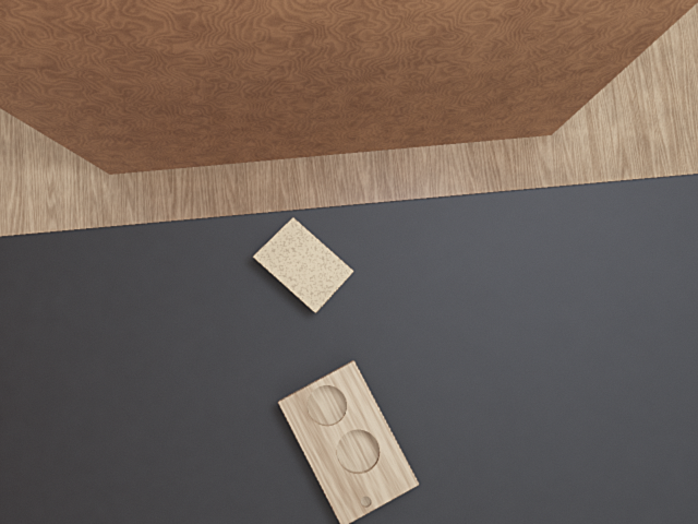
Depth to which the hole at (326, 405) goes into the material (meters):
0.009 m
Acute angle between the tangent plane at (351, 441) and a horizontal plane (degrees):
0°
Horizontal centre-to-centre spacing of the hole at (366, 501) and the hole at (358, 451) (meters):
0.051 m
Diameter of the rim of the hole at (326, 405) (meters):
0.042 m
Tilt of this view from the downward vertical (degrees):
5°
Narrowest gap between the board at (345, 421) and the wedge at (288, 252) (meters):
0.064 m
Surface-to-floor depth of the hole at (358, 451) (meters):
0.009 m
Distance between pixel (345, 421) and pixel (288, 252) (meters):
0.188 m
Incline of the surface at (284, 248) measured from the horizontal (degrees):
18°
